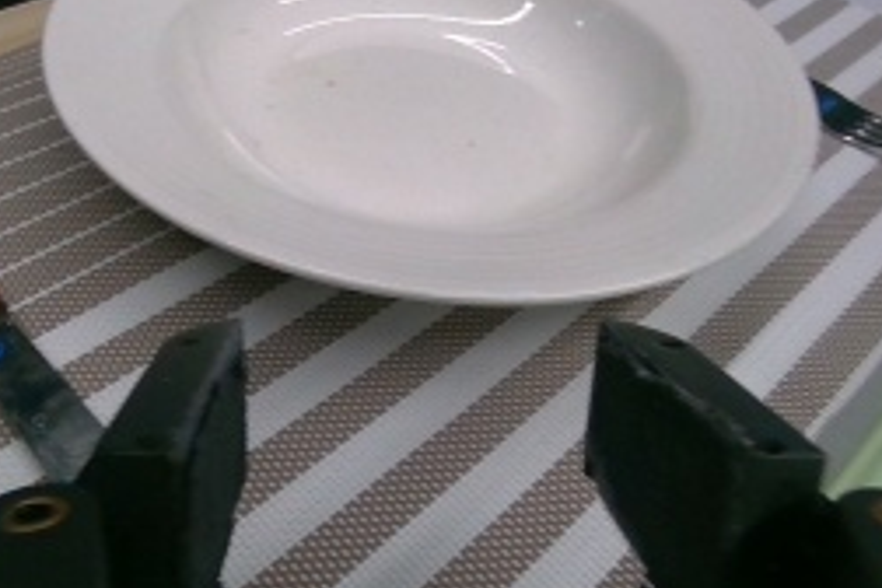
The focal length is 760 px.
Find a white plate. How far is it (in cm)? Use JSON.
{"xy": [453, 106], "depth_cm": 23.8}
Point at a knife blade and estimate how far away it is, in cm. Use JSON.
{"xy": [47, 411], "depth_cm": 16.2}
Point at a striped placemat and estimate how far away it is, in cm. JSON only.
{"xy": [432, 572], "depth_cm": 14.8}
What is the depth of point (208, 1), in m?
0.236
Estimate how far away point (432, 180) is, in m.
0.214
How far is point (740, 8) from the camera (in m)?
0.234
